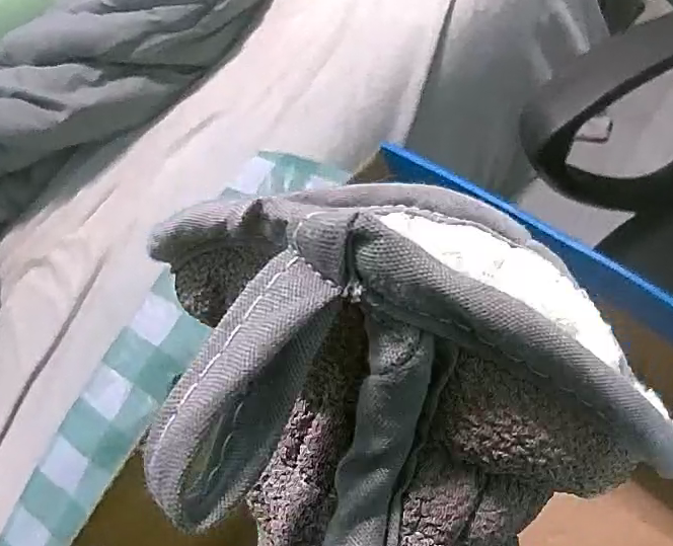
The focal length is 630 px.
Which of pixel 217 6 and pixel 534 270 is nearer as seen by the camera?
pixel 534 270

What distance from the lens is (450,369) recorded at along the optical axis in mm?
78

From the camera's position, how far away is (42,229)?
3.285 ft

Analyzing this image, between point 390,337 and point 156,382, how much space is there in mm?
344

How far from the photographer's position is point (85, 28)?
2.874 feet

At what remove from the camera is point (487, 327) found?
0.071m

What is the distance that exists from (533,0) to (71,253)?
835mm

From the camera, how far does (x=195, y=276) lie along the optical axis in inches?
3.68

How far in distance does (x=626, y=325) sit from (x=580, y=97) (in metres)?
0.292

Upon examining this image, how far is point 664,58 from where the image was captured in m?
0.435

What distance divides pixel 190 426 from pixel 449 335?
33 mm

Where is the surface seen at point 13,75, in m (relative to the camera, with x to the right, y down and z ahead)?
(-0.532, -0.347, 0.909)

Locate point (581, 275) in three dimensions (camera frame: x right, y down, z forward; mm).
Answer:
(87, -1, 212)

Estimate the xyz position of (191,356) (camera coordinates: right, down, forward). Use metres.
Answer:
(-0.093, 0.051, 0.391)

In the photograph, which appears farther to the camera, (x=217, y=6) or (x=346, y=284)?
(x=217, y=6)

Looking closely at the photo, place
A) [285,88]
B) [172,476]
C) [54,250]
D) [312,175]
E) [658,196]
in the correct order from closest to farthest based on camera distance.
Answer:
[172,476] → [312,175] → [658,196] → [285,88] → [54,250]

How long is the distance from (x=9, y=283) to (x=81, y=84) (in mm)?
356

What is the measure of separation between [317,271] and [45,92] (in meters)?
0.984

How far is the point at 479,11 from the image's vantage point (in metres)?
0.870

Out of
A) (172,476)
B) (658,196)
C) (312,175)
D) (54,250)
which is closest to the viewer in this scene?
(172,476)

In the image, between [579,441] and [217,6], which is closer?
[579,441]

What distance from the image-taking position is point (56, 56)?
900mm

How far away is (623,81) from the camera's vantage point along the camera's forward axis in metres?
0.439
